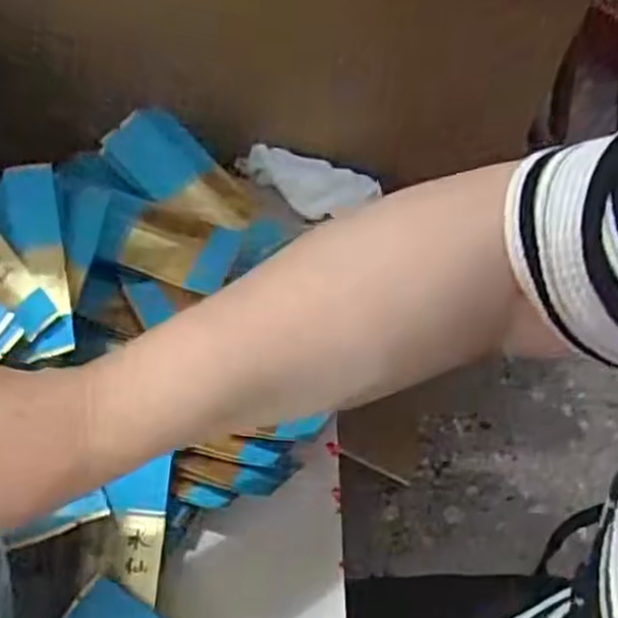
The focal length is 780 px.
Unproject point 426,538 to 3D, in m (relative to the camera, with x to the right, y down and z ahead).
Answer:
(0.164, 0.321, 1.074)

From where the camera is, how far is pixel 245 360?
11.03 inches

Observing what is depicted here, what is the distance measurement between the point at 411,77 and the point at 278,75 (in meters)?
0.093

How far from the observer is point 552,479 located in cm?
115.1

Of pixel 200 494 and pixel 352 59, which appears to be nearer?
pixel 200 494

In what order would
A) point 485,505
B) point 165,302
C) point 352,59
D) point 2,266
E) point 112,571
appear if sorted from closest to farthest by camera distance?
point 112,571
point 2,266
point 165,302
point 352,59
point 485,505

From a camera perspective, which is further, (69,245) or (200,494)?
(69,245)

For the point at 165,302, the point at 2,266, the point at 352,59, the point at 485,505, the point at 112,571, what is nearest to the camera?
the point at 112,571

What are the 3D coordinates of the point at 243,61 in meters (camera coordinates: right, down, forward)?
(-0.045, -0.165, 0.554)

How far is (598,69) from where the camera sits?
54.6 cm

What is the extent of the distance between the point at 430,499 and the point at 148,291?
75.8 cm

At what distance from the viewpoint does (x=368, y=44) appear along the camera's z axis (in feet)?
1.741

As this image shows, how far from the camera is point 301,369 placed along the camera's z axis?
0.295m

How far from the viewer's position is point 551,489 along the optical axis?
1.141 meters

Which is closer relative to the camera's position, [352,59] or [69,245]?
[69,245]

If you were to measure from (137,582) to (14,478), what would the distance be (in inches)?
5.84

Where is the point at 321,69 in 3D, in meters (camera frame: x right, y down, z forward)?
(0.008, -0.161, 0.558)

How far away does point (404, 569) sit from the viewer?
1.012m

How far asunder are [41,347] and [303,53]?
27.2 centimetres

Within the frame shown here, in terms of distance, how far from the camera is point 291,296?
29.9 centimetres

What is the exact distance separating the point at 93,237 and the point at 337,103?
0.225 metres

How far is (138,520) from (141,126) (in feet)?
0.922

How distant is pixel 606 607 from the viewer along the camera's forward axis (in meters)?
0.242
